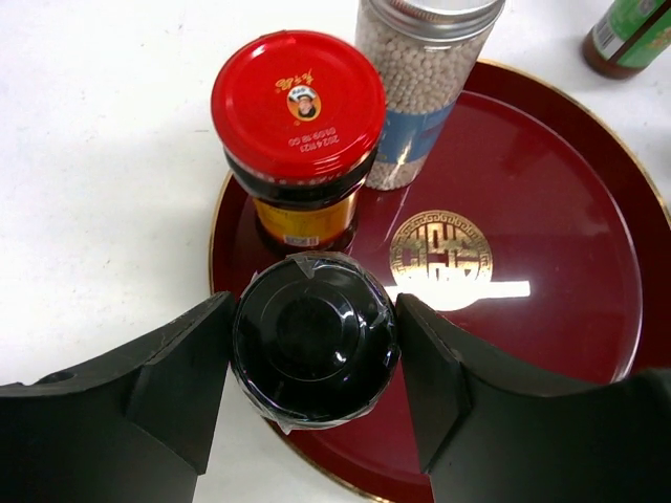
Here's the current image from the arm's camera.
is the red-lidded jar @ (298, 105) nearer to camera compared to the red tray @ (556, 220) Yes.
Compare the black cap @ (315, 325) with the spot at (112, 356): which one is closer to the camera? The closer one is the spot at (112, 356).
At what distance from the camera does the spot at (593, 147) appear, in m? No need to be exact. 0.29 metres.
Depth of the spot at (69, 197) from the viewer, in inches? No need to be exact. About 11 inches.
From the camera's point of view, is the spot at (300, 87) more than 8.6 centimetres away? Yes.
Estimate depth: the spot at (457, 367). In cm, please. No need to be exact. Close to 8 centimetres.
